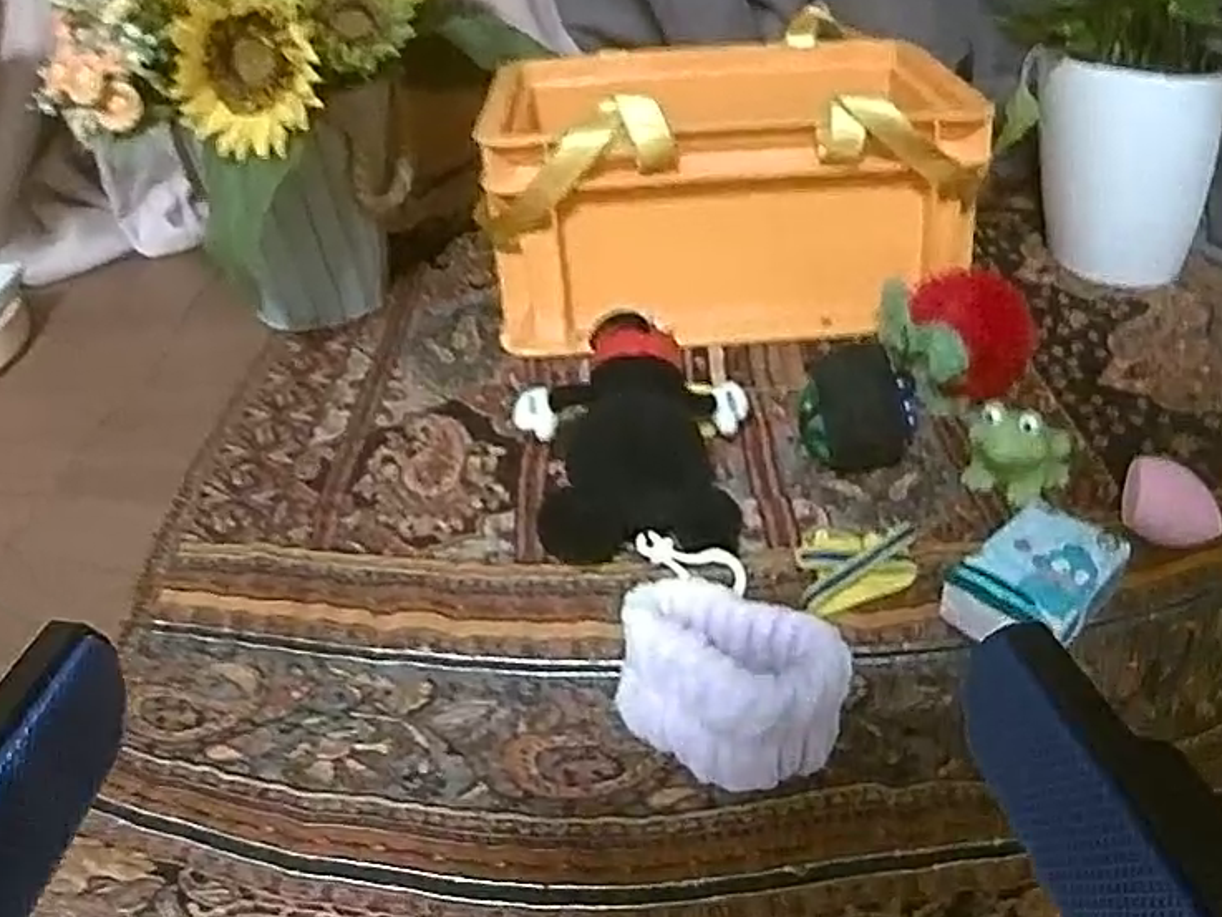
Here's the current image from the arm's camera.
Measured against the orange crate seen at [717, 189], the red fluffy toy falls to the right in the image.
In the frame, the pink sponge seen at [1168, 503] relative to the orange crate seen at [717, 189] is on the right.
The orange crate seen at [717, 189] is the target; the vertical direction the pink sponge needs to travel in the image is up.
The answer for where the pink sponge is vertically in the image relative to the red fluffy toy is down.
